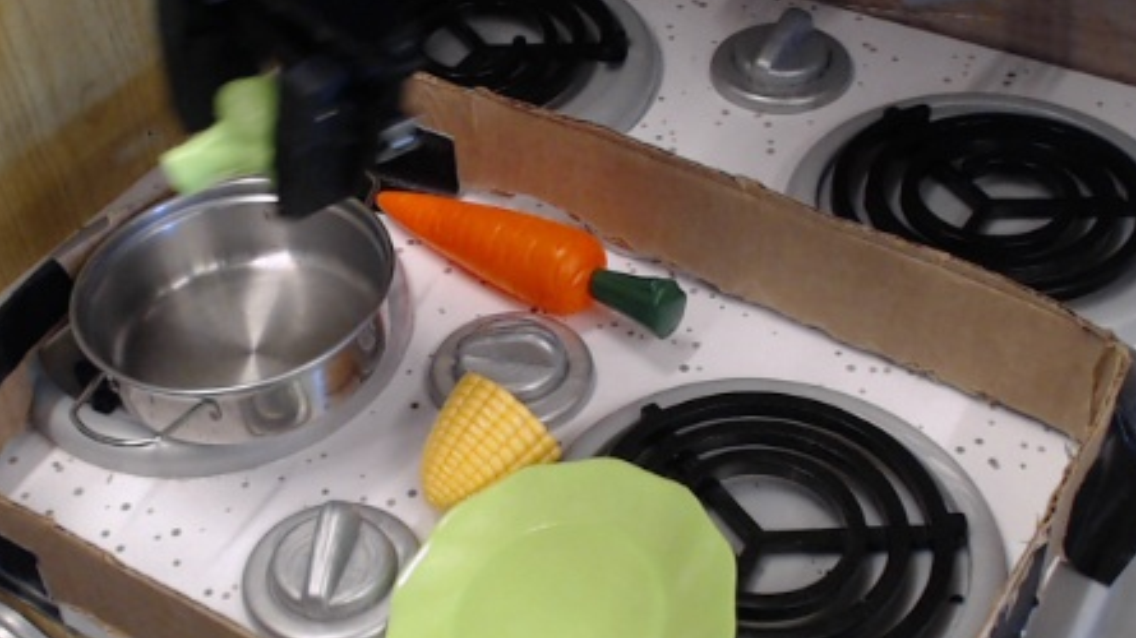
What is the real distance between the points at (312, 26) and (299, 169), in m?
0.039
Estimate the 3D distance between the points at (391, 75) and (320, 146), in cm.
3.4
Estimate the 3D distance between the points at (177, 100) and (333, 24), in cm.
7.8
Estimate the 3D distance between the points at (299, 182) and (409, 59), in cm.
5.0
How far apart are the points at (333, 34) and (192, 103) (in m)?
0.078
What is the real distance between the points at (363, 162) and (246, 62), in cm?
5.0
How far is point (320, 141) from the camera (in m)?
0.385
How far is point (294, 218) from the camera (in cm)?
41.0
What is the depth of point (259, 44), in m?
0.399
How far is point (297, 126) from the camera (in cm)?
38.4
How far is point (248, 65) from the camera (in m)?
0.435
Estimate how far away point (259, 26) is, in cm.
39.5
